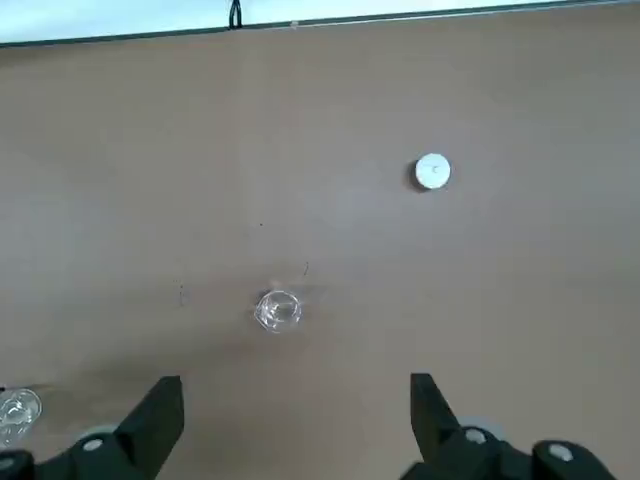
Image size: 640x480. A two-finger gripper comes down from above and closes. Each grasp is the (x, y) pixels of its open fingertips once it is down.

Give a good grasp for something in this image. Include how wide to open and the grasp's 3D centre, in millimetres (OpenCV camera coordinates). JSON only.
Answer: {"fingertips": [[273, 283], [284, 327]], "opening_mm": 70, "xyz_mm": [-66, 98, 597]}

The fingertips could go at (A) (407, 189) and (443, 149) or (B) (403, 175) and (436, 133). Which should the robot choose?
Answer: A

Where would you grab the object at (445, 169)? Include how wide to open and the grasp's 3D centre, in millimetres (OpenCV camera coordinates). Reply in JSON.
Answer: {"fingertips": [[418, 152], [439, 193]], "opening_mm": 71, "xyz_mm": [166, -106, 597]}

